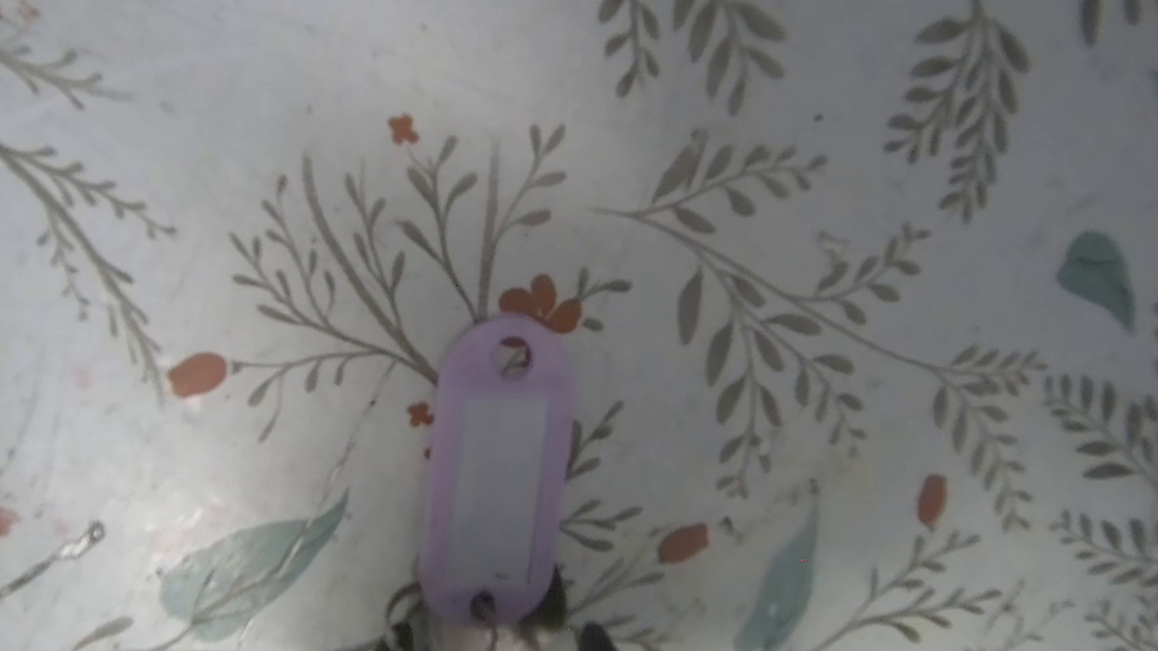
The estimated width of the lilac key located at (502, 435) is 2.3 centimetres.
